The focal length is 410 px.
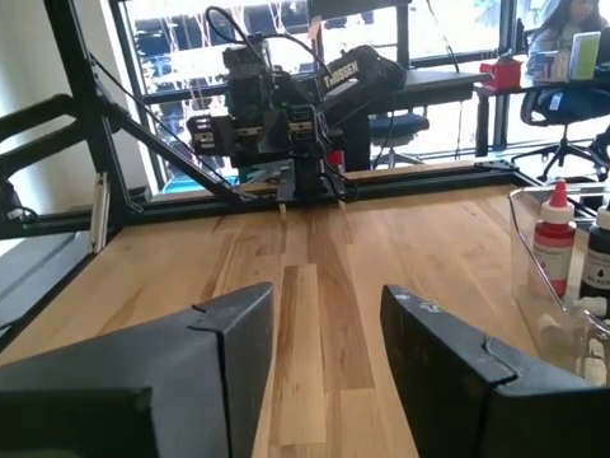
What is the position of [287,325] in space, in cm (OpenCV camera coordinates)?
(-1.9, 10.3, 44.1)

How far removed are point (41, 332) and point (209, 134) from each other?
1.101 ft

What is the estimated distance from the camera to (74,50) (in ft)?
2.126

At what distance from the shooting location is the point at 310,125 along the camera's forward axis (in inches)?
23.17

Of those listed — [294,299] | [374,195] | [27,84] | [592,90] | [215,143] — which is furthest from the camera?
[27,84]

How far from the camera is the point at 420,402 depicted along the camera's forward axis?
0.082 metres

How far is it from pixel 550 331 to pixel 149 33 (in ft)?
11.435

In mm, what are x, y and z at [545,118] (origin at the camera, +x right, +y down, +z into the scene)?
(1609, -735, 2774)

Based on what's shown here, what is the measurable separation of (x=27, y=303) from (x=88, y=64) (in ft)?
1.277

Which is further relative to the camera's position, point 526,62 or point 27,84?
point 27,84

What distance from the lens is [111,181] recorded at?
2.419 ft

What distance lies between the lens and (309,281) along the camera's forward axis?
0.516m

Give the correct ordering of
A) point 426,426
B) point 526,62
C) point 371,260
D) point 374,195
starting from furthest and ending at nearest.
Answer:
1. point 526,62
2. point 374,195
3. point 371,260
4. point 426,426

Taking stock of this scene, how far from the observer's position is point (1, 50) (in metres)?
2.672

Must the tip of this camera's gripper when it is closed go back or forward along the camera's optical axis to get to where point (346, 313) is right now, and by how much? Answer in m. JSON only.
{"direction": "forward", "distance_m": 0.339}

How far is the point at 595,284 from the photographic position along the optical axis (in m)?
0.392

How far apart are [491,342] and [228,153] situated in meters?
0.555

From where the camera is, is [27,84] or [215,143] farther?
[27,84]

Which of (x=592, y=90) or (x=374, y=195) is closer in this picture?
(x=374, y=195)

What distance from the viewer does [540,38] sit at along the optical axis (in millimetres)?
2341

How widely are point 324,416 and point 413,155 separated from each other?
314.0 cm

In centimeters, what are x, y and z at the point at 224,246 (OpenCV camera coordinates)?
(-12.7, 2.7, 64.6)

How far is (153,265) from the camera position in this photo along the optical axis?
24.09 inches

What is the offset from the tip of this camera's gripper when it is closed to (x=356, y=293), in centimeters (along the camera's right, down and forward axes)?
(5.2, 5.6, 37.4)

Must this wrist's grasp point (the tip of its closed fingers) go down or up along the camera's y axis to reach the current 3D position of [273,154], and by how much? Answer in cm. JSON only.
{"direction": "up", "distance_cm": 12.8}

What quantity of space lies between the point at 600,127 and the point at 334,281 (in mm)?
3394

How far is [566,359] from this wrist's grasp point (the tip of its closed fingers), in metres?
0.324
